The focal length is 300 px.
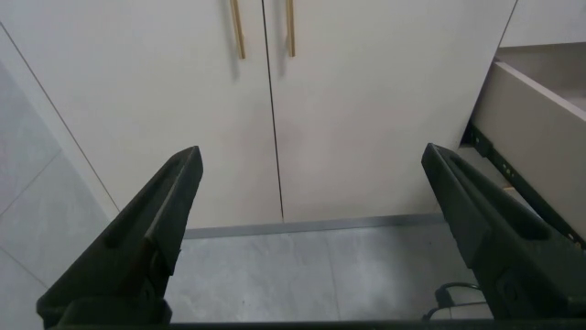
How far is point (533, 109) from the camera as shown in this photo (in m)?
0.470

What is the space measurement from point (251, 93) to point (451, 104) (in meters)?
0.397

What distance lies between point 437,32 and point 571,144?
0.259 metres

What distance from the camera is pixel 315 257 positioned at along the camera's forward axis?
86.2cm

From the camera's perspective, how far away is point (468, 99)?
58.3 cm

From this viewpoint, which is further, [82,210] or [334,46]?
[82,210]

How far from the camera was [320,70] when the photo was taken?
0.529 m

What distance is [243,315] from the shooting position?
2.422 ft

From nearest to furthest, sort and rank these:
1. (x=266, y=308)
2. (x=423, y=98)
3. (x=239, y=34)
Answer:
(x=239, y=34) → (x=423, y=98) → (x=266, y=308)

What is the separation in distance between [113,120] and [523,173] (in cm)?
75.2

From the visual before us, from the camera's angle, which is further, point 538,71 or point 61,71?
point 538,71

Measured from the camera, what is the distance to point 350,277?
2.638ft

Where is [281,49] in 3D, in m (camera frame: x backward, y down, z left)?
(-0.501, -0.202, 0.015)

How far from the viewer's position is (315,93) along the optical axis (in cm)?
55.9

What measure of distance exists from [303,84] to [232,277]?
56.5 centimetres

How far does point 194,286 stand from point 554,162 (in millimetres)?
822

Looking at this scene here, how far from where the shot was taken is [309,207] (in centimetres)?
77.8

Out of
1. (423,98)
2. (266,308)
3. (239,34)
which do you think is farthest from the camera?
(266,308)

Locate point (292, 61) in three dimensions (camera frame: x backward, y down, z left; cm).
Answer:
(-51.6, -18.6, -0.3)

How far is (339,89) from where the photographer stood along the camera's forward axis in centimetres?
55.6

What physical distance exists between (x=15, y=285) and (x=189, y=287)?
0.385 meters

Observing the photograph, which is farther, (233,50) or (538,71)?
(538,71)

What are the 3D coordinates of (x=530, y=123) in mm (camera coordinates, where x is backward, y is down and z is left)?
(-477, -75, -393)
